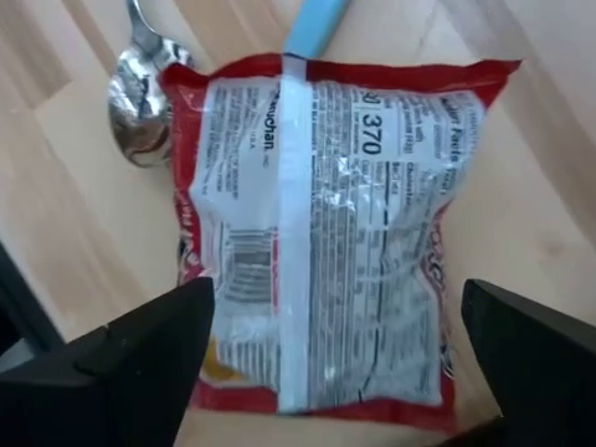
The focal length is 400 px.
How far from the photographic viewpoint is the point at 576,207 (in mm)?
161

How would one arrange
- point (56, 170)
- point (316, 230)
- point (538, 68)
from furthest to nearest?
point (56, 170) → point (538, 68) → point (316, 230)

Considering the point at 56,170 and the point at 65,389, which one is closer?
the point at 65,389

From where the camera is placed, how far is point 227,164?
0.132 m

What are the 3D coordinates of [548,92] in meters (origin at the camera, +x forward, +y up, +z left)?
(0.157, 0.052, -0.099)

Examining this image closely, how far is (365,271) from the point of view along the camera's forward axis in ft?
0.419

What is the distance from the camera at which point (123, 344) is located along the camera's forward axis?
0.068m

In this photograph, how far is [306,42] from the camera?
0.549ft

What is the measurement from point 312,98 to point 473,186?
0.275 feet

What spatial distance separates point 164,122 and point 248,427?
14.9 centimetres

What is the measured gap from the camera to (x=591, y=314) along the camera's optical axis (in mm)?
165

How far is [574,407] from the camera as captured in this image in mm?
68

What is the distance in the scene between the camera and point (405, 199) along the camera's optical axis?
0.409ft

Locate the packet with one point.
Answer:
(332, 298)

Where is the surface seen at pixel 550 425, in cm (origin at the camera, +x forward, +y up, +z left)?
(7.4, -3.8, -4.7)

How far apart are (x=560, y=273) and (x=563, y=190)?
0.035 meters

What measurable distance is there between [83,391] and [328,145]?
9.1cm

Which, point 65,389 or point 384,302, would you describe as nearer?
point 65,389
